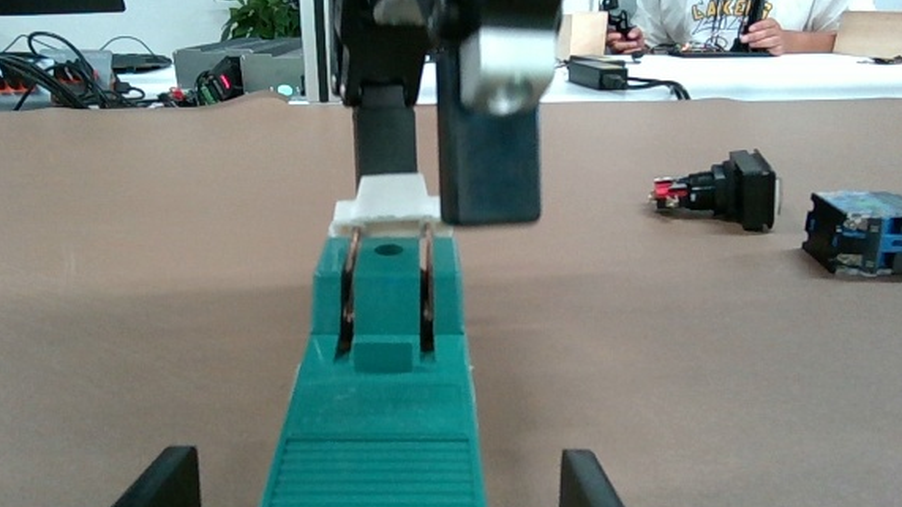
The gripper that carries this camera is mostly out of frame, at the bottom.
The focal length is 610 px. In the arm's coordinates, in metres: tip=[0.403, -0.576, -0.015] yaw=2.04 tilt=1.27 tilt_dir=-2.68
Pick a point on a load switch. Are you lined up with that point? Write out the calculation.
Load switch: at (375, 438)
Going straight down, the gripper lands at: (380, 484)
Gap right in the picture ≈ 0.002 m
Gap up in the picture ≈ -0.023 m (as if seen from straight overhead; perspective puts the point's pixel above the landing spot)
Picture right, in the arm's axes = (cos(yaw), sin(yaw)) = (cos(2.04), sin(2.04)) = (-0.452, 0.892)
Picture up, in the arm's axes = (-sin(yaw), cos(yaw)) = (-0.892, -0.452)
Move = gap right × picture right + gap up × picture up = 0.002 × (-0.452, 0.892) + (-0.023) × (-0.892, -0.452) = (0.020, 0.012) m
Goal = tip + move = (0.403, -0.576) + (0.020, 0.012) = (0.423, -0.564) m
Length of the move = √(0.020² + 0.012²) = 0.023 m
Lined up (within 0.02 m)? 0.023 ≥ 0.02, so no
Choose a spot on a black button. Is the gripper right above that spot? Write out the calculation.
Black button: at (730, 188)
Going straight down, the gripper lands at: (380, 484)
Gap right in the picture ≈ 0.180 m
Gap up in the picture ≈ 0.190 m
Picture right, in the arm's axes = (cos(yaw), sin(yaw)) = (cos(2.04), sin(2.04)) = (-0.452, 0.892)
Picture up, in the arm's axes = (-sin(yaw), cos(yaw)) = (-0.892, -0.452)
Move = gap right × picture right + gap up × picture up = 0.180 × (-0.452, 0.892) + 0.190 × (-0.892, -0.452) = (-0.251, 0.075) m
Goal = tip + move = (0.403, -0.576) + (-0.251, 0.075) = (0.152, -0.501) m
Length of the move = √((-0.251)² + 0.075²) = 0.262 m
Lined up (within 0.02 m)? 0.262 ≥ 0.02, so no
